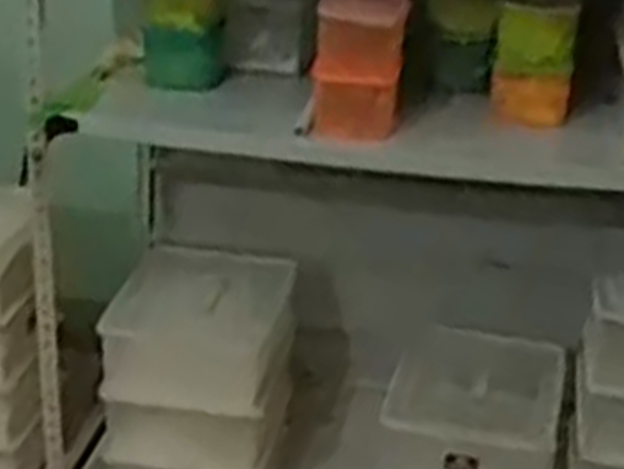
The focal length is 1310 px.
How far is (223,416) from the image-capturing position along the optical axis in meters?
2.08

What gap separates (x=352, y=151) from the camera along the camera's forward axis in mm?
1885

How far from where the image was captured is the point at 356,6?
182.1 centimetres

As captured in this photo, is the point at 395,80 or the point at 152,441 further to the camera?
the point at 152,441

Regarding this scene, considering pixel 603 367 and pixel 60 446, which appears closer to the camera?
pixel 603 367

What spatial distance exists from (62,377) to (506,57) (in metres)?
0.86

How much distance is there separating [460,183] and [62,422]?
746 millimetres

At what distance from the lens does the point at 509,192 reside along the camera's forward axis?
2.05 metres

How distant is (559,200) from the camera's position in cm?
201.1

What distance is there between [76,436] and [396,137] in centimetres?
73.3

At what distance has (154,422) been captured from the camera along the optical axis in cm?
210.6

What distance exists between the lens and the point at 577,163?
6.074 ft

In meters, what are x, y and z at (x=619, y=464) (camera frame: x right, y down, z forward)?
(0.467, 0.349, 1.995)

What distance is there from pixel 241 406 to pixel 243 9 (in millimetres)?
620

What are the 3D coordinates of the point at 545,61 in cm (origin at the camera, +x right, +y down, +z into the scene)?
(35.1, -26.1, 198.5)

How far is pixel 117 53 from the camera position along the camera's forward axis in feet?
6.64

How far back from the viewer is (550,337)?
2342 millimetres

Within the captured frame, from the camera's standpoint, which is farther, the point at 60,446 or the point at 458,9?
the point at 60,446

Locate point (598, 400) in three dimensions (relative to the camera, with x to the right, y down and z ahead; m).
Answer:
(0.424, 0.246, 1.947)

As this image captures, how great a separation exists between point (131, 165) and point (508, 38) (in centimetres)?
69.4

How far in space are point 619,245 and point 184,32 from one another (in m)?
0.80
